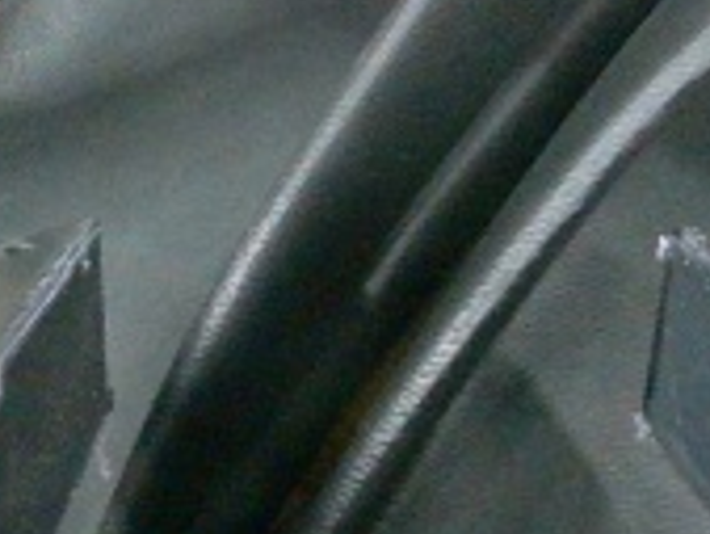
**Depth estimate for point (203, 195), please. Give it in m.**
0.172

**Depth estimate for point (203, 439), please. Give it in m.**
0.111

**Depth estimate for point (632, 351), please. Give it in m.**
0.154

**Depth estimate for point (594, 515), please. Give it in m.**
0.143

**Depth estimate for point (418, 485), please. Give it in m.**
0.146

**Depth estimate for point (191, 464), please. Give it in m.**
0.109

